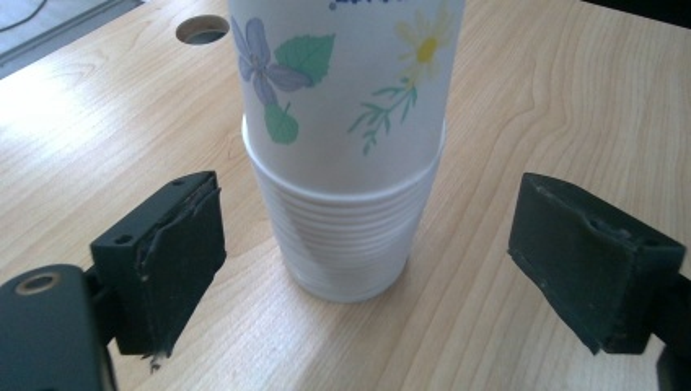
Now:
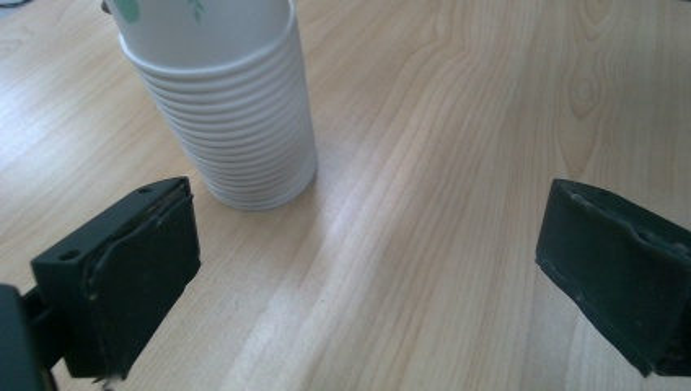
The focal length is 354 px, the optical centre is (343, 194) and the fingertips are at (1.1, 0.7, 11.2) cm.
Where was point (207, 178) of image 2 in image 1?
[293, 265]
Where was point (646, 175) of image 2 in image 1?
out of view
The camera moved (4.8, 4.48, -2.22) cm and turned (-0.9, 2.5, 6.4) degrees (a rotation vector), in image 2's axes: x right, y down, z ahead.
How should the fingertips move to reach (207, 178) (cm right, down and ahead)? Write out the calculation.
Match in image 1: (293, 265)
Lens distortion: small
Without the rotation = (293, 265) rotated by (0.9, -2.5, -6.4) degrees = (285, 266)
Shift in y = 266 − 178 = 88 px
Pixels from centre = 266 − 194 = 72 px
Depth = (focal length × move down − pixels from centre × move ahead) ÷ shift = (354 × 4.48 − 72 × (-2.22)) ÷ 88 = (1585.92 − (-159.84)) ÷ 88 = 1745.76 ÷ 88 = 19.8 cm
Right of the camera = (x − centre x) × depth ÷ focal length = (207 − 343) × 19.8 ÷ 354 = -7.6 cm
Down from the camera = (y − centre y) × depth ÷ focal length = (178 − 194) × 19.8 ÷ 354 = -0.9 cm
Offset = (right, down, depth) − fingertips = (-7.6, -0.9, 19.8) − (1.1, 0.7, 11.2) = (-8.7, -1.6, 8.6) cm
Between the fingers? no
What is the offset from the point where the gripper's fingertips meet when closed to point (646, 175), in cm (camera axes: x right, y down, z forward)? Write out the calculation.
Match in image 1: out of view, so can't triangulate
Estimated depth ≈ 21.9 cm
Right of the camera ≈ 18.9 cm
Down from the camera ≈ -1.2 cm
Offset = (right, down, depth) − fingertips = (18.9, -1.2, 21.9) − (1.1, 0.7, 11.2) = (17.8, -1.9, 10.7) cm
Between the fingers? no
